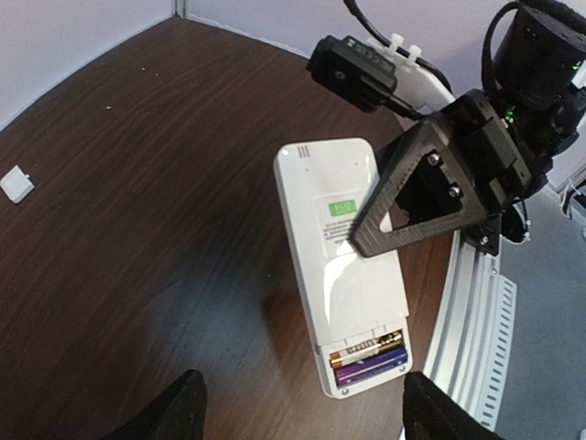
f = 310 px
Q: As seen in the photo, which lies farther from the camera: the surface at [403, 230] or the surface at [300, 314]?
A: the surface at [300, 314]
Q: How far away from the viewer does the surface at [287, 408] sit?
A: 251 mm
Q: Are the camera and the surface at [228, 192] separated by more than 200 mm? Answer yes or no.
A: yes
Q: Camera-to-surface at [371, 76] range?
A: 160 mm
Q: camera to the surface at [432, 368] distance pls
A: 295 mm
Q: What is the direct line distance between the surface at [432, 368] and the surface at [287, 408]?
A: 163 mm
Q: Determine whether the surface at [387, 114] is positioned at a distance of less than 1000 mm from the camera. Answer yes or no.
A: yes
